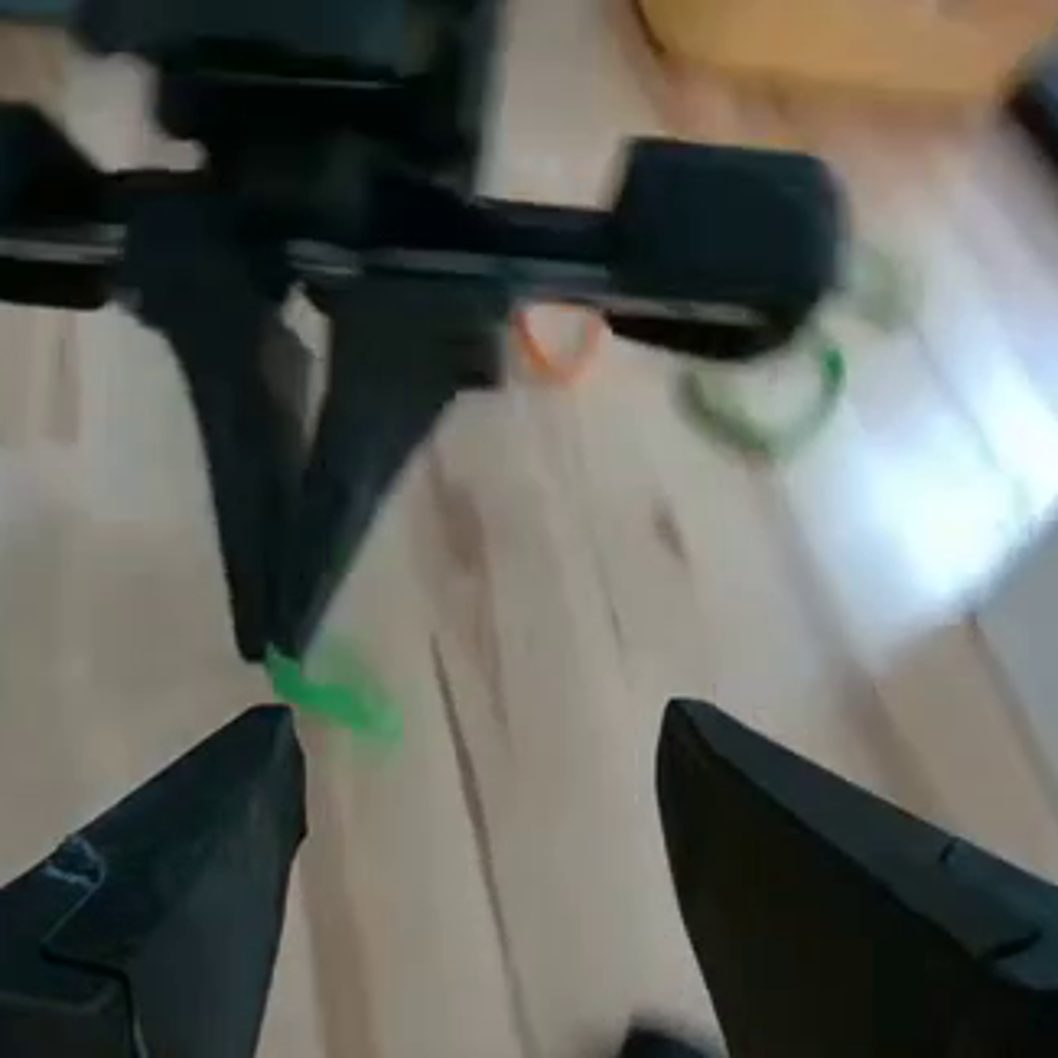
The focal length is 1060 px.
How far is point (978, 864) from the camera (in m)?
0.072
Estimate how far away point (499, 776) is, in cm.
26.7
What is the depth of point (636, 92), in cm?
45.7
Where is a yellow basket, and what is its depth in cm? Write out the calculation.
Location: (919, 50)
Edge pixels: (672, 53), (1036, 53)
Apparent size = 1036 − 672 = 364 px
Actual size ≈ 16.7 cm
Distance from the camera = focal length × actual size / apparent size = 1060 × 16.7 / 364 = 48.6 cm
